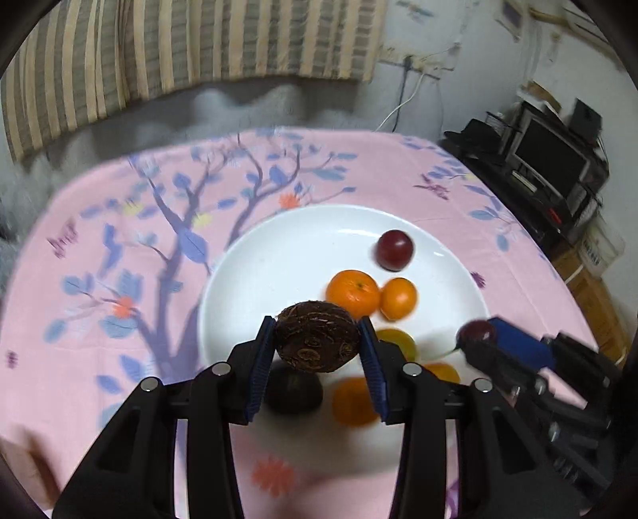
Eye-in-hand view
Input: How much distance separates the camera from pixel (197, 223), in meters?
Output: 0.260 m
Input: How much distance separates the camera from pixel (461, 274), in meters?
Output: 0.226 m
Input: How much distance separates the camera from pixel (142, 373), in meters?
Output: 0.155 m
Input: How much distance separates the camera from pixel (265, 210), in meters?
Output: 0.282 m
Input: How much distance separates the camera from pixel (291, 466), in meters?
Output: 0.129 m
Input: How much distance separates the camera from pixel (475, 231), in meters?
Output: 0.318 m
